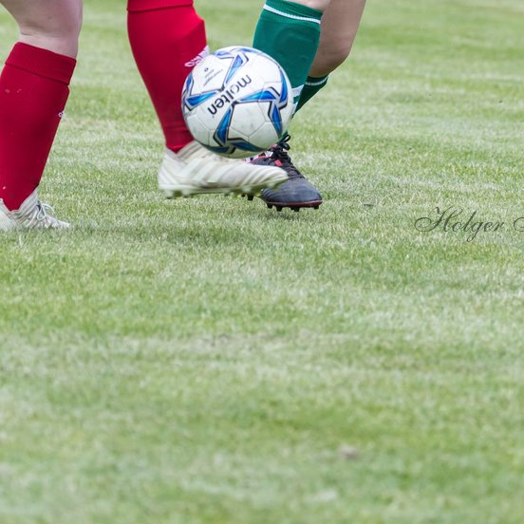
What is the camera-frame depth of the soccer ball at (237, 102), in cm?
922.7
